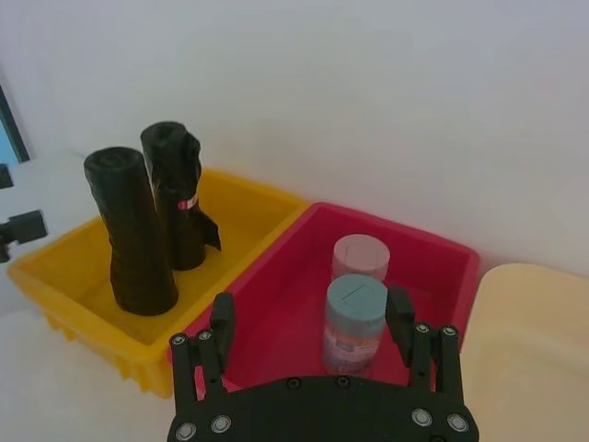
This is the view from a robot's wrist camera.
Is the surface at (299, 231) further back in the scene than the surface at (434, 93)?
yep
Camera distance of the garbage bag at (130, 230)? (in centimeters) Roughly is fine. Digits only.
30
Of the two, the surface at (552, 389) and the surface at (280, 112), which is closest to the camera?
surface at (552, 389)
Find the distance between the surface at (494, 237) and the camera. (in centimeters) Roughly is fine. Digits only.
34
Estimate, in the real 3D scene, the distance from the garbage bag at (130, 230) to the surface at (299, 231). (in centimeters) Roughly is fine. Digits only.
16
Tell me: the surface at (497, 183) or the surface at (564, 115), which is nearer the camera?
surface at (564, 115)
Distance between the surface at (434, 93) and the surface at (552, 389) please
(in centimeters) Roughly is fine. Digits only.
27
